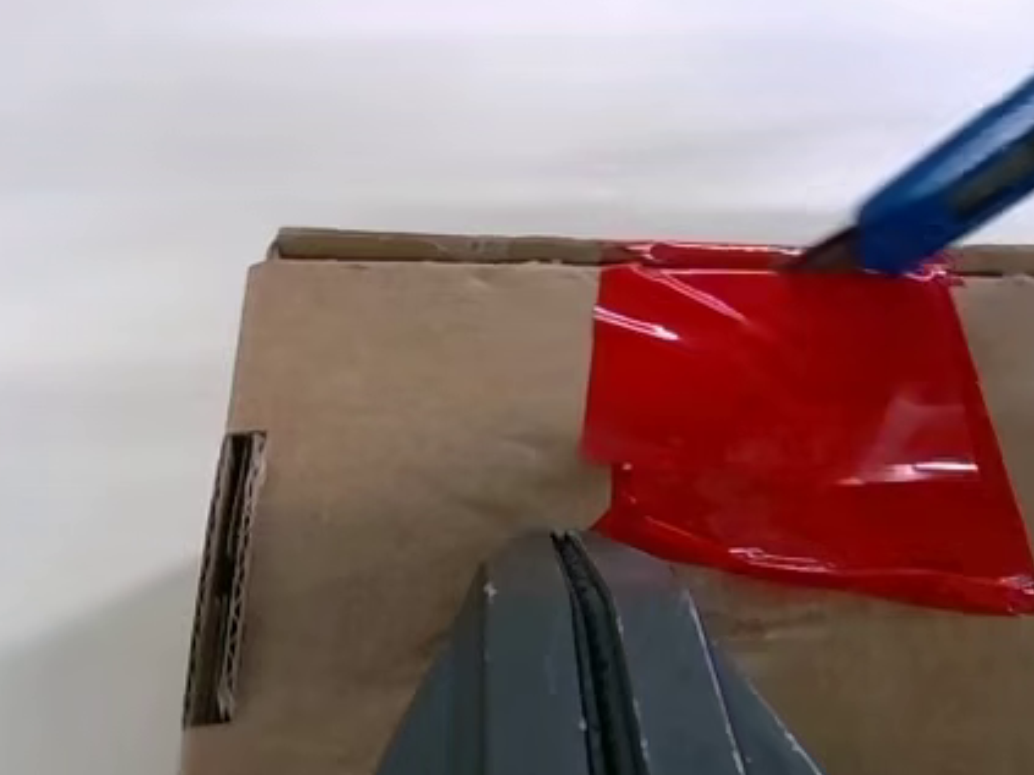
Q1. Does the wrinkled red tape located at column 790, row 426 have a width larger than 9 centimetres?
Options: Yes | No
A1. No

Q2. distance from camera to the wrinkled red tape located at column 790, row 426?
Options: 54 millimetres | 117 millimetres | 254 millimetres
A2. 117 millimetres

